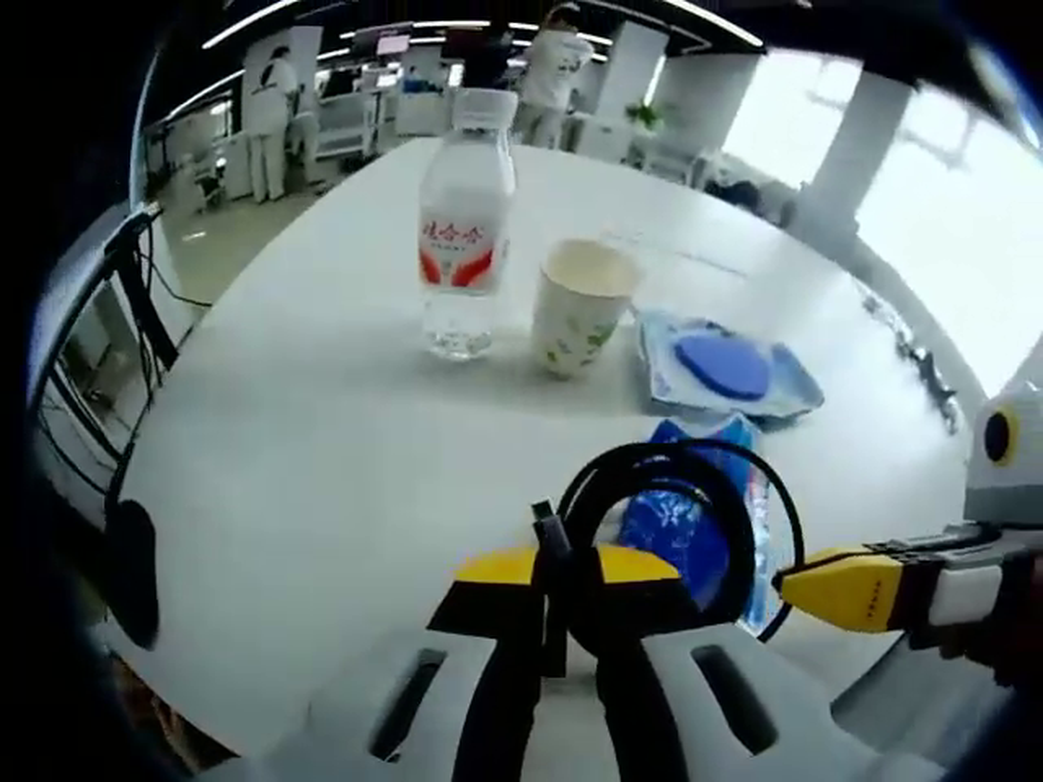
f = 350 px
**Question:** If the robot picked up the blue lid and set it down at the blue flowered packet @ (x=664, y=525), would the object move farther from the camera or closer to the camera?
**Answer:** closer

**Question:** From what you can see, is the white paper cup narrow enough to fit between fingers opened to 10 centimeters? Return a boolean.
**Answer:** true

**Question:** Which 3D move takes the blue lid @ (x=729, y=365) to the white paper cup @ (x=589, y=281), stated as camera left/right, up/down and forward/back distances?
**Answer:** left: 13.7 centimeters, up: 5.1 centimeters and back: 6.1 centimeters

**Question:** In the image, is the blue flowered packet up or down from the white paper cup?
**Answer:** down

